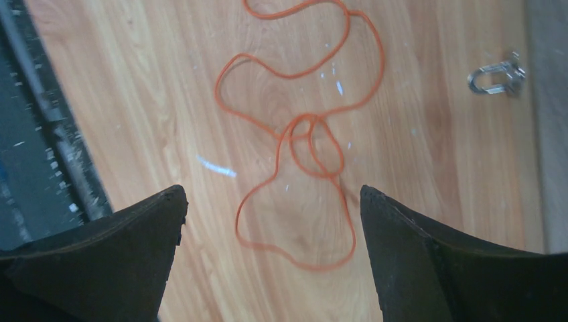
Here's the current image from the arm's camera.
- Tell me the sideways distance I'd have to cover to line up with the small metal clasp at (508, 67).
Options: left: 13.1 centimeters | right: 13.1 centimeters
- right: 13.1 centimeters
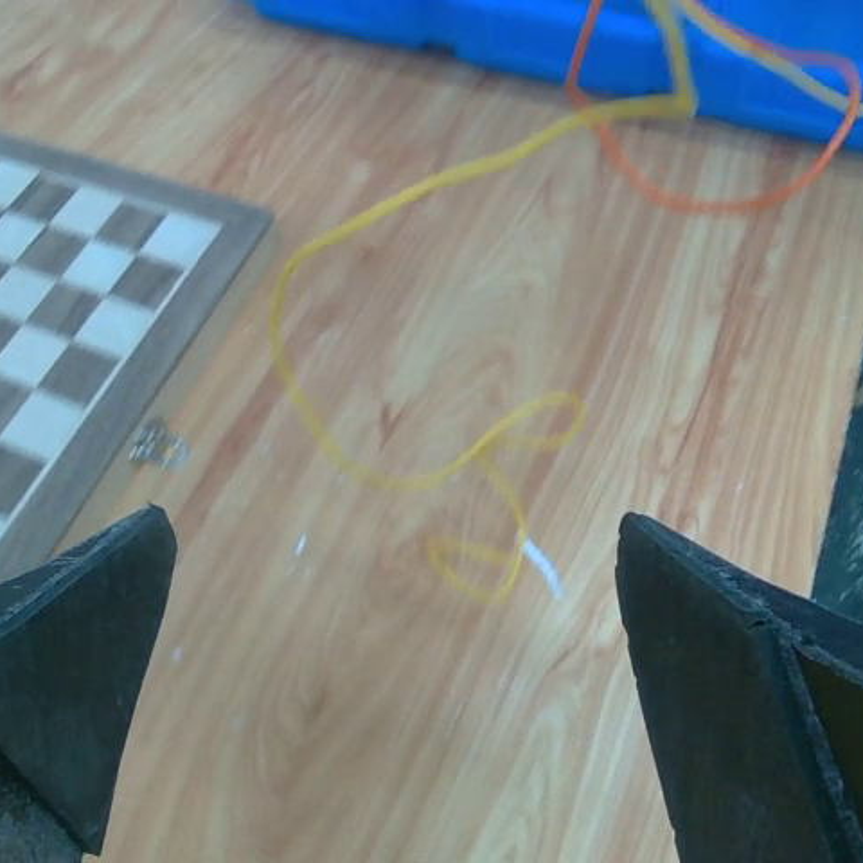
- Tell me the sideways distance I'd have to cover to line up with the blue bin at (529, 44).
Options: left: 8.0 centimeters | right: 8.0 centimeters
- right: 8.0 centimeters
